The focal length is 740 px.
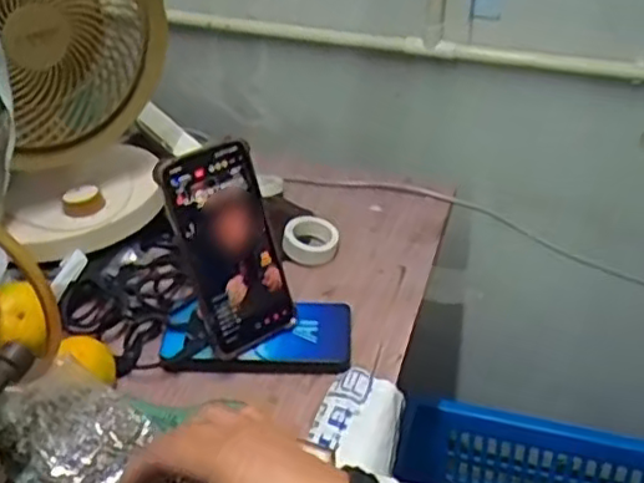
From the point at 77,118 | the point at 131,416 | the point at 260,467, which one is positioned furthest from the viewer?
the point at 77,118

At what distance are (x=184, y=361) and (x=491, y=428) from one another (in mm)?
564

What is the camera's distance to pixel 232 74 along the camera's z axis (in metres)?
1.077

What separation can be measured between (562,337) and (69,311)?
82.1 cm

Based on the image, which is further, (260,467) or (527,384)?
(527,384)

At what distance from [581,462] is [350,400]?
0.536m

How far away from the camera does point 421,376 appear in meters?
1.282

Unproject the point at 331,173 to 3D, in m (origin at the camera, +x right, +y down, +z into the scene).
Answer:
(0.012, -0.079, 0.865)

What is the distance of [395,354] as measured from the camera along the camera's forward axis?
649 mm

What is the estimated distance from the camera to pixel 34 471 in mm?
452

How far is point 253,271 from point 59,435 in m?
0.206

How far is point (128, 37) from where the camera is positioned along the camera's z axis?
0.653 meters

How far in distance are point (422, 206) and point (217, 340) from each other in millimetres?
327

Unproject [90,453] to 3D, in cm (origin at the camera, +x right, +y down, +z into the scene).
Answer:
(-14.4, 13.2, 46.0)

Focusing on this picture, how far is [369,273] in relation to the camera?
73.5 cm

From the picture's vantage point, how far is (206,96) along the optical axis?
113.6 centimetres

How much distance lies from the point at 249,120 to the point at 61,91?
0.532 metres

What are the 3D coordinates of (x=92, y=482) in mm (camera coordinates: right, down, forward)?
(-139, 147, 451)

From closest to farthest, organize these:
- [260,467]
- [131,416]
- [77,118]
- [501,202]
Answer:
1. [260,467]
2. [131,416]
3. [77,118]
4. [501,202]

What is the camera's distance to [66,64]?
2.030 ft

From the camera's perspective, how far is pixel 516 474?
1049mm

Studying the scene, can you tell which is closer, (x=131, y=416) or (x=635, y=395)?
(x=131, y=416)
